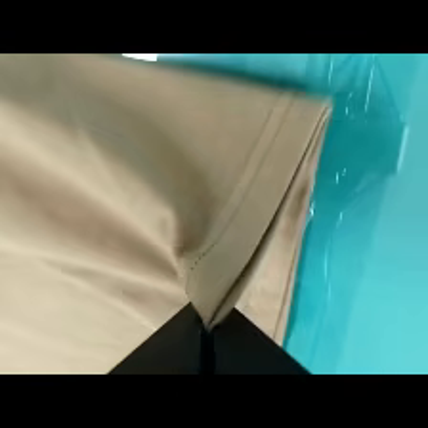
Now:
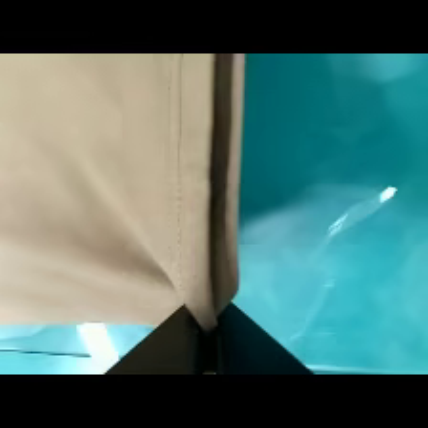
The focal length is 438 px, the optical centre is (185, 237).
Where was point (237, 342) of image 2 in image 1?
on the gripper
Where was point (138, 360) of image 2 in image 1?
on the gripper
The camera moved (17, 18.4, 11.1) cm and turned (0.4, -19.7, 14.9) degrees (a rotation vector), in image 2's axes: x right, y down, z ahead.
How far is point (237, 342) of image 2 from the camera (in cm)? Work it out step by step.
Match in image 1: it moves with the camera, so can't triangulate
Estimated depth: about 12.3 cm
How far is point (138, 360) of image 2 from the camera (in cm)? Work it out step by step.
Match in image 1: it moves with the camera, so can't triangulate
Estimated depth: about 10.9 cm
